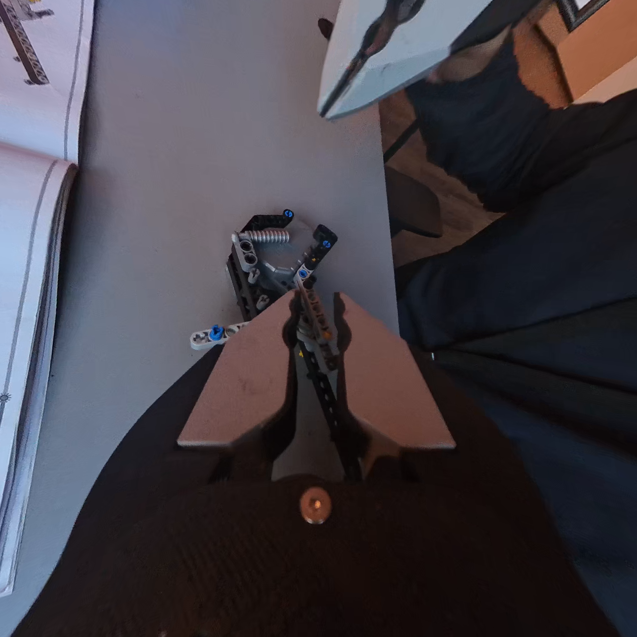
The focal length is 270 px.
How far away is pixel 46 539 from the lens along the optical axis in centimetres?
11.0

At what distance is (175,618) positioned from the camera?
1.50 inches

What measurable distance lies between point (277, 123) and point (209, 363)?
9.07 inches

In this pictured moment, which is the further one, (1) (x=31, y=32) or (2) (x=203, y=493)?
(1) (x=31, y=32)

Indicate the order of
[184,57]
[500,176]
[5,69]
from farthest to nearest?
[500,176] > [184,57] > [5,69]

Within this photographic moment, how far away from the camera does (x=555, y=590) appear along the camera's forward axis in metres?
0.043

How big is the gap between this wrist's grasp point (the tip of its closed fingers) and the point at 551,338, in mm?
193

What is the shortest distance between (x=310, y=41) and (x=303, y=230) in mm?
254

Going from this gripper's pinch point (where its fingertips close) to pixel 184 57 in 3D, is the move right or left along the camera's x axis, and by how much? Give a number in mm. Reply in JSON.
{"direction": "left", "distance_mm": 100}

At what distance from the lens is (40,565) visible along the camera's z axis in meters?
0.107

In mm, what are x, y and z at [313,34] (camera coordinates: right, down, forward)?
(-6, -302, 284)

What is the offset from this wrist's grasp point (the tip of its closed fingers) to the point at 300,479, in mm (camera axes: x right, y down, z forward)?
(-11, 113, 11)

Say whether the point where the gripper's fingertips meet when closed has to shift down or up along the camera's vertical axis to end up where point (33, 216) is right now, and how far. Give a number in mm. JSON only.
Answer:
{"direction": "up", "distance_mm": 30}

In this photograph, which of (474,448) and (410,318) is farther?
(410,318)

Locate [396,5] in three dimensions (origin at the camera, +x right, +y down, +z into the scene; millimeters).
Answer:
(42, -166, 142)

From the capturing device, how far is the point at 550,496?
191mm

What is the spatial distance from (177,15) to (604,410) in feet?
1.384

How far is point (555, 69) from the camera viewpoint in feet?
13.667

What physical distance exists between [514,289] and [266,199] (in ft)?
0.746

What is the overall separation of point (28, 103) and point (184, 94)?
0.090 m

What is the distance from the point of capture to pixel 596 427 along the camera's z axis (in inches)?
7.17

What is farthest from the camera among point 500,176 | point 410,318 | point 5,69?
point 500,176

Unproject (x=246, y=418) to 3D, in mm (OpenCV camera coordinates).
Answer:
(-19, 26, 70)

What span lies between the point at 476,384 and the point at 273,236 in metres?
0.216

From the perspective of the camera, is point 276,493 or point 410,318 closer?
point 276,493

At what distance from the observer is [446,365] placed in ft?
0.851

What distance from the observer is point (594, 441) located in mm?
177
